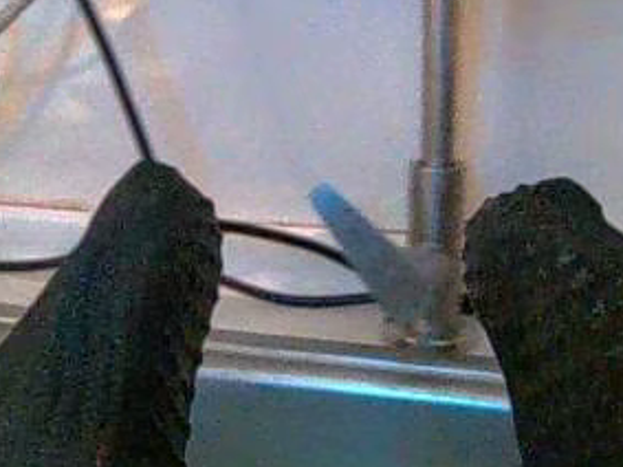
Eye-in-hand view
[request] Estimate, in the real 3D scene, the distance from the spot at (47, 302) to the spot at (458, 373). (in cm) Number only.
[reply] 34.8
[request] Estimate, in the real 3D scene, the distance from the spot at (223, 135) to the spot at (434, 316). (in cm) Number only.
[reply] 16.1
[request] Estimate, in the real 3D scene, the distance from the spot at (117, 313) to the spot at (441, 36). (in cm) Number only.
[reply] 33.8
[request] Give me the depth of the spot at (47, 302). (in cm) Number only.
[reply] 7.6
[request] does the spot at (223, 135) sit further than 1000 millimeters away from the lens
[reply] no
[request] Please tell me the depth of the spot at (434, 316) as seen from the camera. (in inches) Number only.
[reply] 16.2
